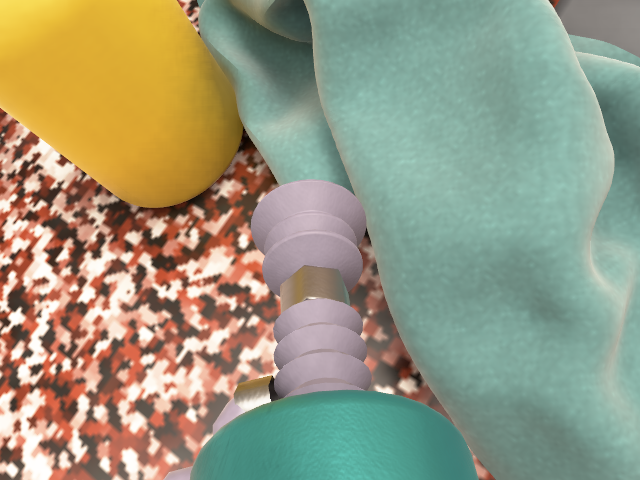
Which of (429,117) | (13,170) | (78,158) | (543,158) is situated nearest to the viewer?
(543,158)

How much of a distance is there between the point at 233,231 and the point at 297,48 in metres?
0.08

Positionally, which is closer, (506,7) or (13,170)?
(506,7)

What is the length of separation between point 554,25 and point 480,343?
0.285ft

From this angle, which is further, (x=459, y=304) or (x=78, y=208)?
(x=78, y=208)

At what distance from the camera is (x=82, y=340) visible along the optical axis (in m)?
0.22

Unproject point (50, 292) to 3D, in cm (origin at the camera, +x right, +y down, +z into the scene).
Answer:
(-10.8, 2.1, 23.2)

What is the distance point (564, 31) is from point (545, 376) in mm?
90

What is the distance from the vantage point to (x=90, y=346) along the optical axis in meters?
0.22

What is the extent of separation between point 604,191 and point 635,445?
64 millimetres

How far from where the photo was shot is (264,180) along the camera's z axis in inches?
8.87

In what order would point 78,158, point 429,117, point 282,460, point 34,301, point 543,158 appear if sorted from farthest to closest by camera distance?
point 34,301 → point 78,158 → point 429,117 → point 543,158 → point 282,460

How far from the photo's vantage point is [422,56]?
0.17 metres

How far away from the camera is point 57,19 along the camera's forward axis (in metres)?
0.14

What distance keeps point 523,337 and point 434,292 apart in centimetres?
2.6

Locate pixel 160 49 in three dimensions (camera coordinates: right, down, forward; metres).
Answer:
(-0.048, -0.057, 0.174)

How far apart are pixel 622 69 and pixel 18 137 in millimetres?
249

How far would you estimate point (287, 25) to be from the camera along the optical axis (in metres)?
0.21

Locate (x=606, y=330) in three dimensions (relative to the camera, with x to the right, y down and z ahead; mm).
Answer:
(72, 23, 146)

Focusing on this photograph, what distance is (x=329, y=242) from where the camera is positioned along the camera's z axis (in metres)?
0.11

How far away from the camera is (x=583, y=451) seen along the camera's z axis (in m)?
0.14

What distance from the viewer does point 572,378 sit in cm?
14.5

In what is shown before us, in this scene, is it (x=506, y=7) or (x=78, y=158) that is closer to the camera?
(x=506, y=7)
